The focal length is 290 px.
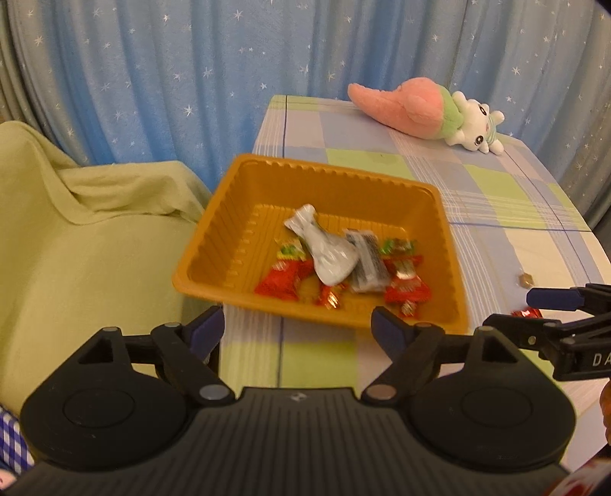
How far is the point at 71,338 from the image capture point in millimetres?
534

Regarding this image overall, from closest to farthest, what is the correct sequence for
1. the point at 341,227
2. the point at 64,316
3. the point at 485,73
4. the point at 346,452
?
1. the point at 346,452
2. the point at 341,227
3. the point at 64,316
4. the point at 485,73

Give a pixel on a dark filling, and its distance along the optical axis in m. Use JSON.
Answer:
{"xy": [365, 260], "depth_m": 0.310}

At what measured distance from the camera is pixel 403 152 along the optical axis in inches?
20.12

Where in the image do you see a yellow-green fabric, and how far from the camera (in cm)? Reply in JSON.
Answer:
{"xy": [84, 237], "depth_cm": 74.7}

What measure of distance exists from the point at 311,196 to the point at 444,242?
0.180 metres

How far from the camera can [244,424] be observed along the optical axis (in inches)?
1.95

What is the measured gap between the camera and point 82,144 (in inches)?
29.57

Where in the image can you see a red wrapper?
(529,314)

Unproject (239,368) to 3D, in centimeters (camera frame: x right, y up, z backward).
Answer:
(-5.6, -12.1, -24.8)

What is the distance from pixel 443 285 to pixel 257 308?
0.187 m

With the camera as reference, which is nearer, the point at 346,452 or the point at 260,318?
the point at 346,452

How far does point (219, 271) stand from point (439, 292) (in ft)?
0.767

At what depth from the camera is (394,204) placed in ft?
1.181

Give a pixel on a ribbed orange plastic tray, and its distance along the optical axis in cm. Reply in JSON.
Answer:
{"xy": [237, 244], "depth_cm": 33.8}

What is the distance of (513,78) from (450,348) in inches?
37.01

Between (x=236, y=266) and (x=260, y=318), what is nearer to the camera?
(x=260, y=318)

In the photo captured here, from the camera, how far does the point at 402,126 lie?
53.6 centimetres

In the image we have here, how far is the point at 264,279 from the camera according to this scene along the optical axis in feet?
0.948

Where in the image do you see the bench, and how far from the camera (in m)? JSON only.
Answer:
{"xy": [508, 214], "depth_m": 0.421}

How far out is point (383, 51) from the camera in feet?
2.144

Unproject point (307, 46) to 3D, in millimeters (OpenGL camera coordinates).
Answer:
(23, 489, -591)

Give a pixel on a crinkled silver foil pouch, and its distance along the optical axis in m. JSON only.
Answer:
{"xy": [325, 248], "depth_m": 0.309}
